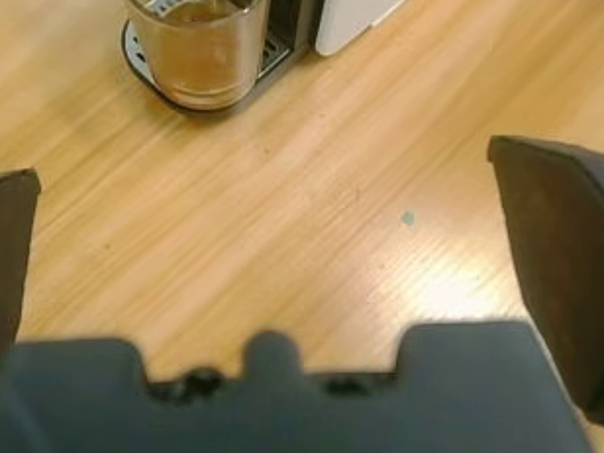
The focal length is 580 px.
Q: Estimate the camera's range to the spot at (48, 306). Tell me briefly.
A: From where the picture was taken, the spot at (48, 306) is about 30.7 centimetres away.
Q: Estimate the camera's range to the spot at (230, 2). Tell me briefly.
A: From where the picture was taken, the spot at (230, 2) is about 34.0 centimetres away.
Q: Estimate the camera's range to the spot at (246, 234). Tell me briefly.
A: From where the picture was taken, the spot at (246, 234) is about 33.2 centimetres away.
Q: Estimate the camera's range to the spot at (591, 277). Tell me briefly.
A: From where the picture was taken, the spot at (591, 277) is about 8.7 centimetres away.
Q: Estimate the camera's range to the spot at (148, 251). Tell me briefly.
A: From where the picture was taken, the spot at (148, 251) is about 32.2 centimetres away.
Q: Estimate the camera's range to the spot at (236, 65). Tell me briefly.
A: From where the picture was taken, the spot at (236, 65) is about 30.2 centimetres away.
